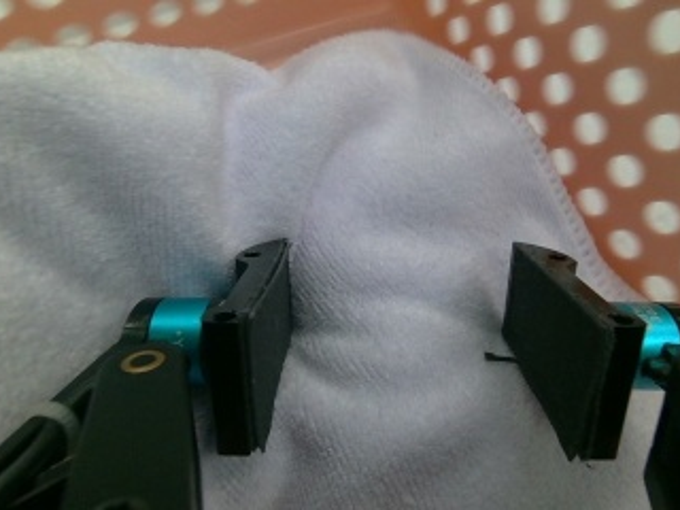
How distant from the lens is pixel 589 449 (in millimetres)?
77

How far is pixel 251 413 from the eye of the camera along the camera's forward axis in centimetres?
7.8

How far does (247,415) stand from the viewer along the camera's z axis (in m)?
0.078

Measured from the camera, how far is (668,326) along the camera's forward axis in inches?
3.11

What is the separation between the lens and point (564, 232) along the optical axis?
0.153 m

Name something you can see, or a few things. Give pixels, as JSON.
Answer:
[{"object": "towel", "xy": [64, 160]}]

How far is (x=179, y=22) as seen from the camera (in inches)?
7.12

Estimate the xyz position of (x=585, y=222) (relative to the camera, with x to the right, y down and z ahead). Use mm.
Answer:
(86, -12, 159)

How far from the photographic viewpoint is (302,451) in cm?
9.8

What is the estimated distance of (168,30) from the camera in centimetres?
18.0
